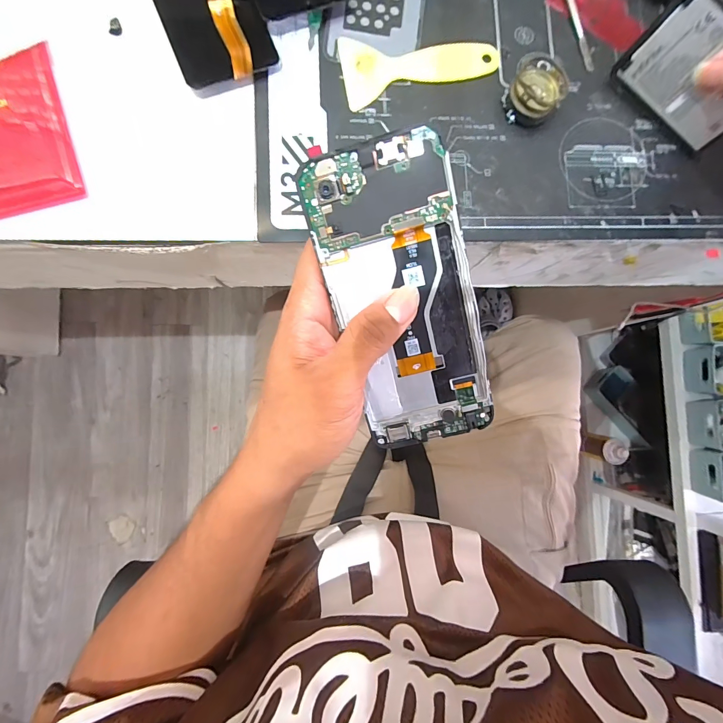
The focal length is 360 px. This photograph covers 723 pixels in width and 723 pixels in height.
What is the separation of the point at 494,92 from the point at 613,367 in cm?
99.0

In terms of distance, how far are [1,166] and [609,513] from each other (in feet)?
4.429

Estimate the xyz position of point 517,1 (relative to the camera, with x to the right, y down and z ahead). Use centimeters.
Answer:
(12.6, -29.1, 29.0)

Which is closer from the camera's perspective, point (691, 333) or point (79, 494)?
point (691, 333)

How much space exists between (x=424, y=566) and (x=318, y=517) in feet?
0.495

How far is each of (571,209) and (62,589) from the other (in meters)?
1.358

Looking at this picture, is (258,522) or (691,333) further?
(691,333)

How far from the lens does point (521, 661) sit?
0.682ft

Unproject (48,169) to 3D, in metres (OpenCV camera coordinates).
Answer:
(-0.221, -0.135, 0.252)

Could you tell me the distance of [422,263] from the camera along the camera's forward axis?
0.186 m

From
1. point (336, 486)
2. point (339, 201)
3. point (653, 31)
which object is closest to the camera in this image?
point (339, 201)

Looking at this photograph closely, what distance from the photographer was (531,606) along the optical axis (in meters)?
0.289

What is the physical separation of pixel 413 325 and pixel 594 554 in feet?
3.934

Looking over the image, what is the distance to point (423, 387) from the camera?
210 millimetres

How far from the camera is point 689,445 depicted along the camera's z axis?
769 millimetres

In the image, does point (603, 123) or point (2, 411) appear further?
point (2, 411)

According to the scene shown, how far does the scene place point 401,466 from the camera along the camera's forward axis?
464mm

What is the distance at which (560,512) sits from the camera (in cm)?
44.0

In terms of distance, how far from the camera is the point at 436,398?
21.1 cm

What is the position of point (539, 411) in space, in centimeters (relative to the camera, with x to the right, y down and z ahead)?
(23.3, 6.5, 46.9)

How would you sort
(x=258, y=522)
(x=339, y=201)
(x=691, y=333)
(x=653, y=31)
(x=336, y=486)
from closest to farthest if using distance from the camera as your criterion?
(x=339, y=201), (x=258, y=522), (x=653, y=31), (x=336, y=486), (x=691, y=333)

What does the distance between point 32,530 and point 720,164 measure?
147.6 cm

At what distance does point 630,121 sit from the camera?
29.0 cm
